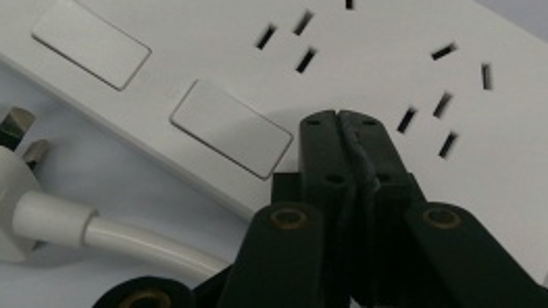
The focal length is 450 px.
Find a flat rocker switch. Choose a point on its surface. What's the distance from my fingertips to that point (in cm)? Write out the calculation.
Where the fingertips would meet: pixel (346, 153), depth ~ 11.2 cm
Flat rocker switch: pixel (234, 127), depth ~ 11.5 cm
Forward = object depth - fingertip depth = 11.5 - 11.2 = 0.3 cm
Right of the fingertips ~ -2.8 cm
Down from the fingertips ~ -0.7 cm
Distance = sqrt(forward**2 + right**2 + down**2) = sqrt(0.3**2 + (-2.8)**2 + (-0.7)**2) = 2.9 cm
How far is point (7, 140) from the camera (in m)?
0.12
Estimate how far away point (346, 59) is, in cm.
12.2
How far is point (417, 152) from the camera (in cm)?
11.7
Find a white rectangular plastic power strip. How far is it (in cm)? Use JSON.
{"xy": [324, 32], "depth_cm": 12.3}
